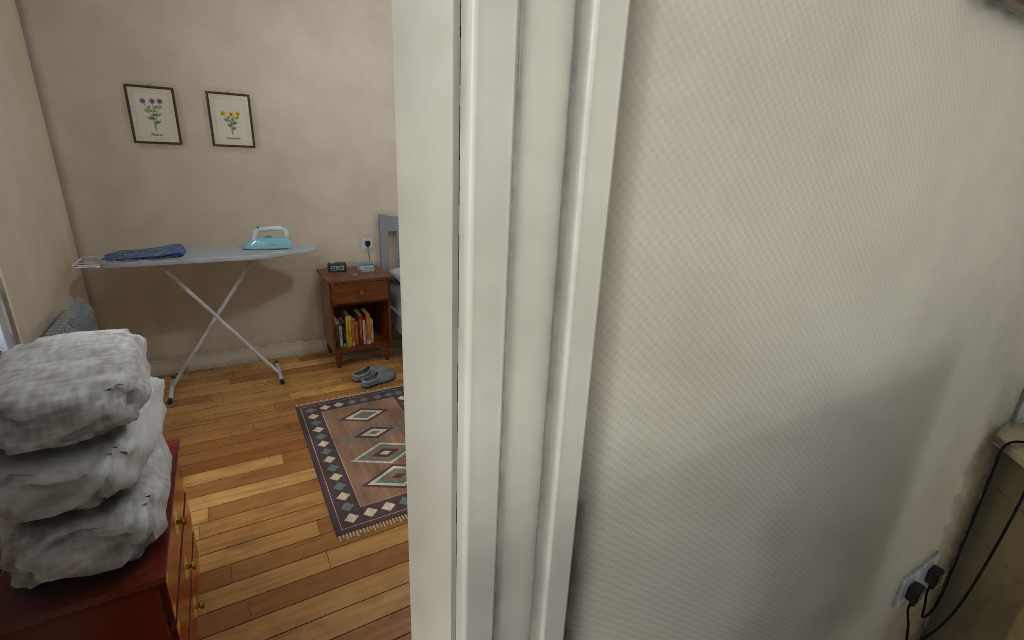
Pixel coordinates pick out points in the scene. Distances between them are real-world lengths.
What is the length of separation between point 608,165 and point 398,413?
283.4cm

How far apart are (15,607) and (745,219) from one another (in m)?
1.57

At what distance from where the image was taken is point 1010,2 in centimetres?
53.1

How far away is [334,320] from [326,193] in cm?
91.3

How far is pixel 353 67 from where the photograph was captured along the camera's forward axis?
3.34m

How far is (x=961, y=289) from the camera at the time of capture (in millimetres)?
748

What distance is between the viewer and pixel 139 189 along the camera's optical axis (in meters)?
2.96

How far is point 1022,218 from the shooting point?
2.594ft

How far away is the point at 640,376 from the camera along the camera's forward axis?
1.395ft

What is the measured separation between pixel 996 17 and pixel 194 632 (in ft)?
7.10

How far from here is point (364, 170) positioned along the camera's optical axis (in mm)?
3577

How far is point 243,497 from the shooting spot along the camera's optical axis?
7.242ft

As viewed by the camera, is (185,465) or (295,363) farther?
(295,363)

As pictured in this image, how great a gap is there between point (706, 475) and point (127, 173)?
360.8 cm

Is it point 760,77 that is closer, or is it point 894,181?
point 760,77

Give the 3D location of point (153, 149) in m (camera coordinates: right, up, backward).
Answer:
(-2.160, 1.027, -2.935)

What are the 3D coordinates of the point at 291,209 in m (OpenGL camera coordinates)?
(-1.543, 0.773, -3.411)

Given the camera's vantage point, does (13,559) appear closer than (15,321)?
Yes

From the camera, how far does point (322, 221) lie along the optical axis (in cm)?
353.6

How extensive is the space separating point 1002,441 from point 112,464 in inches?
78.09

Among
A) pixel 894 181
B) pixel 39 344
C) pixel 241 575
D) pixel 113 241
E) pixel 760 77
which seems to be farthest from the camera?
pixel 113 241

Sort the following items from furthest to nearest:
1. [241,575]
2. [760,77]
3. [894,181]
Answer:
1. [241,575]
2. [894,181]
3. [760,77]

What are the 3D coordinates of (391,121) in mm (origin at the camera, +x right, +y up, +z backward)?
(-883, 1454, -3570)
